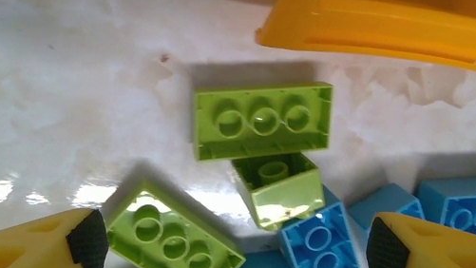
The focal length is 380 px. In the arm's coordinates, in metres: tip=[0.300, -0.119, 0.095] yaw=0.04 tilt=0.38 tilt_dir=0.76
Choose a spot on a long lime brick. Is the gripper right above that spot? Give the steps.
Long lime brick: at (263, 121)
Spot straight below the gripper: (183, 130)
Offset right in the picture: about 0.035 m
Offset up in the picture: about 0.005 m
Picture right, in the arm's axes = (cos(yaw), sin(yaw)) = (cos(0.04), sin(0.04)) = (0.999, 0.040)
Picture up, in the arm's axes = (-sin(yaw), cos(yaw)) = (-0.040, 0.999)
Move = offset right * picture right + offset up * picture up = 0.035 * (0.999, 0.040) + 0.005 * (-0.040, 0.999) = (0.035, 0.006) m
Goal = tip + move = (0.300, -0.119) + (0.035, 0.006) = (0.335, -0.113) m
Length of the move = sqrt(0.035^2 + 0.006^2) = 0.036 m
Lined up (within 0.02 m)? 0.036 >= 0.02, so no
